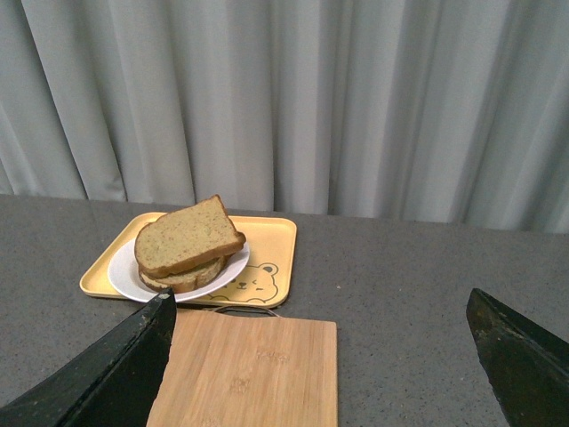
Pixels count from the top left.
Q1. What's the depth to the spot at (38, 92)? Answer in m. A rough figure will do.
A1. 0.64 m

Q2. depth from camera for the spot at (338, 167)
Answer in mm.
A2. 705 mm

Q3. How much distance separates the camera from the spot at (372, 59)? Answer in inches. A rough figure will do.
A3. 23 in

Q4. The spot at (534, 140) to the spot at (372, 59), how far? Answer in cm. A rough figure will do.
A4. 31 cm

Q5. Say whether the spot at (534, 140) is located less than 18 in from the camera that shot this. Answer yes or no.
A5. no

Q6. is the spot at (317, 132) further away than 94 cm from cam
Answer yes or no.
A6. no

